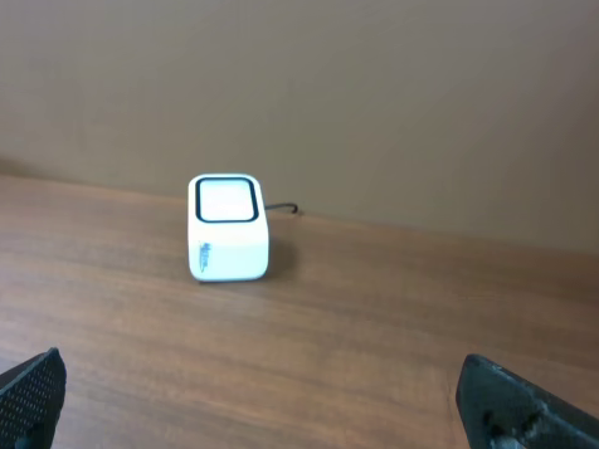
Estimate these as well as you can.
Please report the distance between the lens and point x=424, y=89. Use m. Close to 0.536 metres.
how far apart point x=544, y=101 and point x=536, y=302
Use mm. 242 millimetres or so.
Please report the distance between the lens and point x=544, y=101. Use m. Depth: 0.519 metres.
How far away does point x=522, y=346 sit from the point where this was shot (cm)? Roughly 40.2 centimetres from the viewpoint.
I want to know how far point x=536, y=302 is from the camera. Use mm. The depth is 471 millimetres.
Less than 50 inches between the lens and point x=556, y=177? yes
